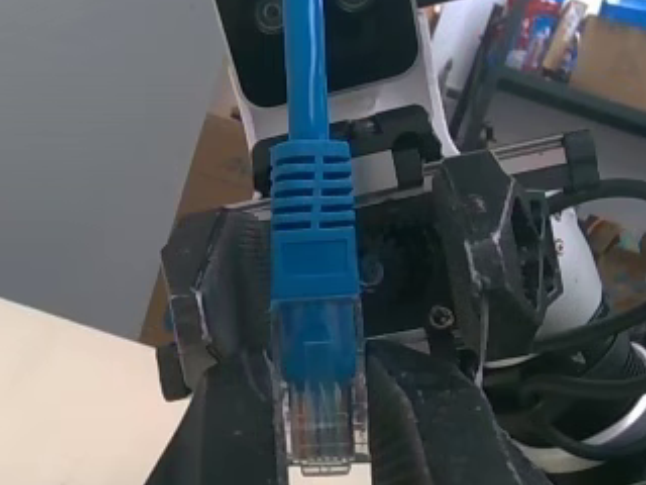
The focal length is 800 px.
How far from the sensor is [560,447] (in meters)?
0.29

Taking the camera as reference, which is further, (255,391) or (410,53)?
(410,53)

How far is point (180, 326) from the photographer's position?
0.384 feet

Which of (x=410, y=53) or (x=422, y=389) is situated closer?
(x=422, y=389)

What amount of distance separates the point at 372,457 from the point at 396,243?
0.278ft

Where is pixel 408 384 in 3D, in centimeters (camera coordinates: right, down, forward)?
(0.9, 1.5, 8.4)

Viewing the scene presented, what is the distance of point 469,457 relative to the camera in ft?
0.23

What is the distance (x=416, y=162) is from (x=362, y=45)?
30 mm

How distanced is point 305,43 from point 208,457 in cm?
6.0

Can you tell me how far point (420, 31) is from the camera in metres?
0.18

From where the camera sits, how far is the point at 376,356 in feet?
0.32

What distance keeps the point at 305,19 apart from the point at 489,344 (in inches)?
2.04

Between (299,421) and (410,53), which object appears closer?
(299,421)

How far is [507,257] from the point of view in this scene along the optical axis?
116mm

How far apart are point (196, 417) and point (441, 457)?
0.079ft

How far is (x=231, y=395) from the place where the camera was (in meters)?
0.08

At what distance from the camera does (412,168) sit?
0.18m

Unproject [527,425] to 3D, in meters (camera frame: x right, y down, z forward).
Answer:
(0.071, 0.064, 0.282)

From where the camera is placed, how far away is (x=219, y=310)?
11.9 centimetres

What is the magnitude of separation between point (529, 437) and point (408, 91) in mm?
152

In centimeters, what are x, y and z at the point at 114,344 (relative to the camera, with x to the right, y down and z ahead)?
(-18.0, 8.8, 67.2)
